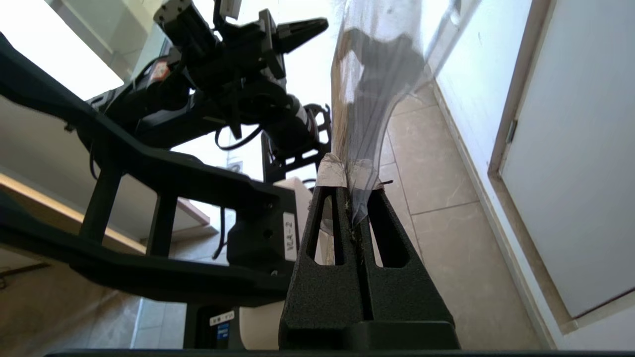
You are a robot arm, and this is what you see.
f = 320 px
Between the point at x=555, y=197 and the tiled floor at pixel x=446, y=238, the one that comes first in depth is the point at x=555, y=197.
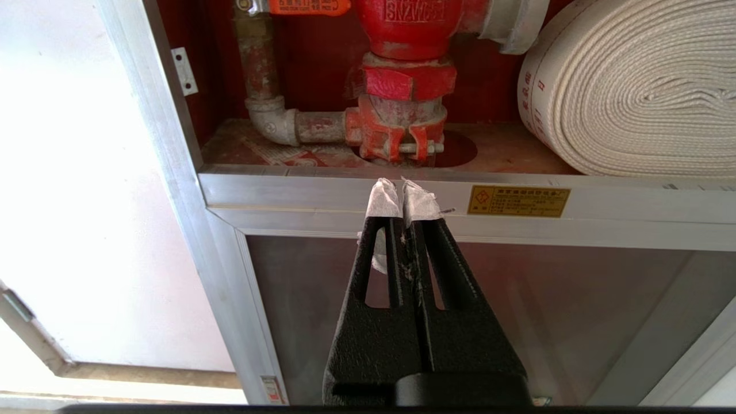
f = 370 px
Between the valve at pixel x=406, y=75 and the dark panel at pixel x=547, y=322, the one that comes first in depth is the valve.
